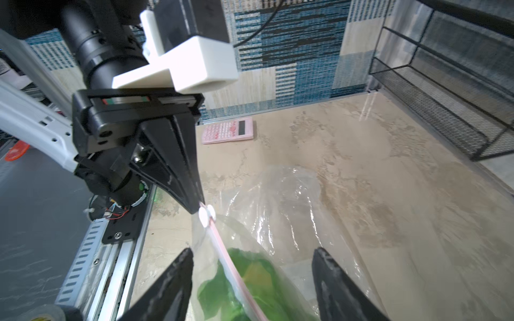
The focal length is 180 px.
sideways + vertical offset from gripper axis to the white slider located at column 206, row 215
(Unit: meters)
Left: 0.042 meters and down: 0.020 meters.
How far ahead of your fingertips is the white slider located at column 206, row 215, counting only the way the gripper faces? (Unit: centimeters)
5.4 centimeters.
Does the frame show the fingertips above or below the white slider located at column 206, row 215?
Below.
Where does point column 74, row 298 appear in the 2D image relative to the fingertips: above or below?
Below.
